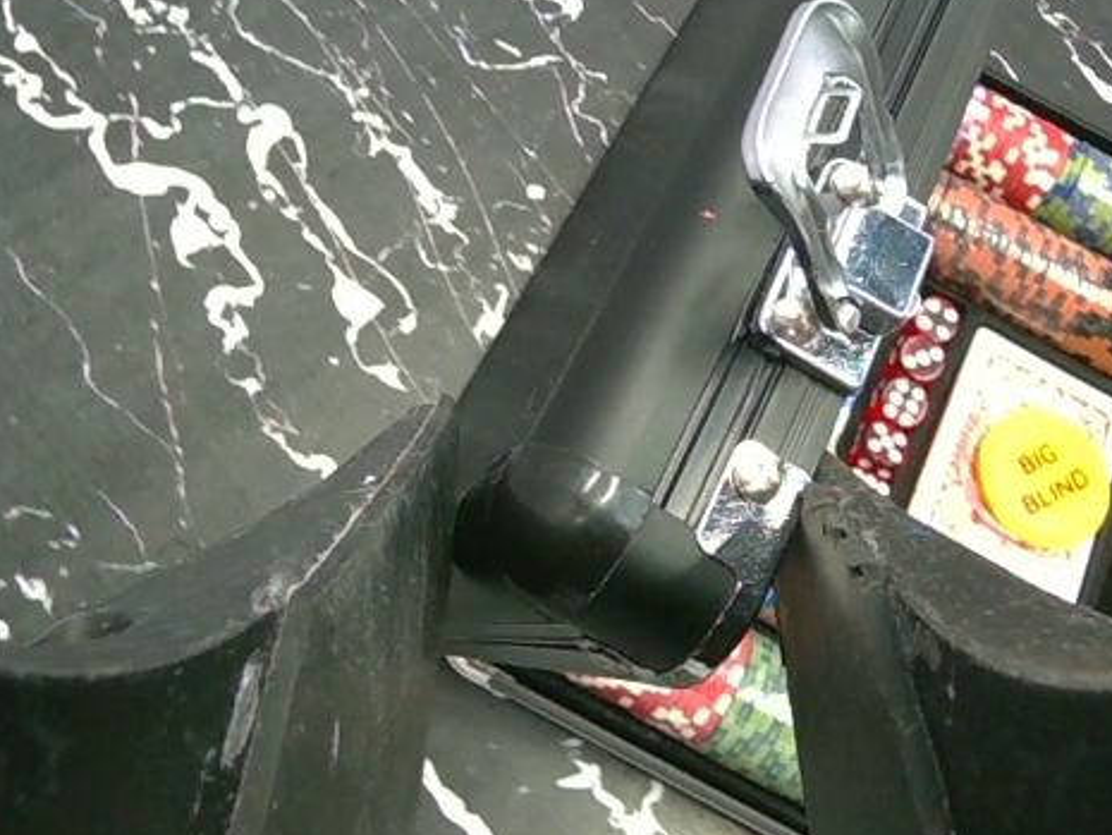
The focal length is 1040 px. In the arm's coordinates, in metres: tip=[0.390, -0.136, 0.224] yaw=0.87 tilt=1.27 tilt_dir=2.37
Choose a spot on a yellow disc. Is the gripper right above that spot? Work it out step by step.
Yellow disc: at (1043, 477)
Spot straight below the gripper: (610, 444)
Offset right in the picture ~ 0.190 m
Offset up in the picture ~ 0.044 m (measured in the arm's xy plane; from this camera angle, the point appears below the landing spot)
Picture right, in the arm's axes = (cos(yaw), sin(yaw)) = (cos(0.87), sin(0.87)) = (0.645, 0.764)
Picture up, in the arm's axes = (-sin(yaw), cos(yaw)) = (-0.764, 0.645)
Move = offset right * picture right + offset up * picture up = 0.190 * (0.645, 0.764) + 0.044 * (-0.764, 0.645) = (0.089, 0.174) m
New position = tip + move = (0.390, -0.136) + (0.089, 0.174) = (0.479, 0.038) m
Distance to move = sqrt(0.089**2 + 0.174**2) = 0.195 m
Lined up (within 0.02 m)? 0.195 >= 0.02, so no
